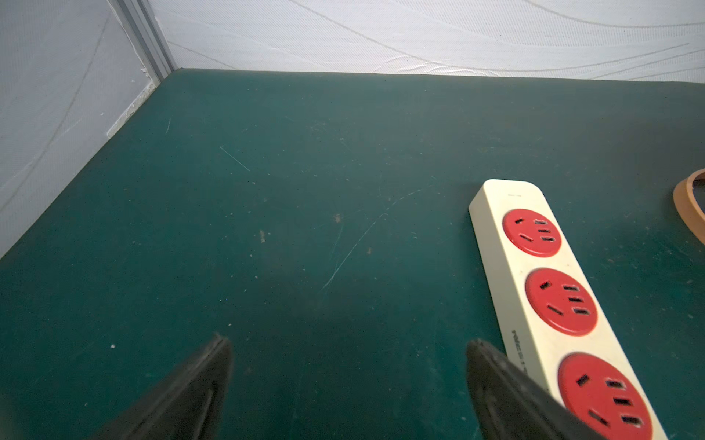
### Need depth of pixel 455,108 from the camera. A rough figure will do.
In this image, the depth of pixel 455,108 is roughly 31 cm.

### Need depth of the cream power strip located at 511,267 from the camera. A rough figure will do.
In this image, the depth of the cream power strip located at 511,267 is roughly 16 cm.

### Need depth of pixel 631,129 from the camera. A rough figure will do.
In this image, the depth of pixel 631,129 is roughly 29 cm.

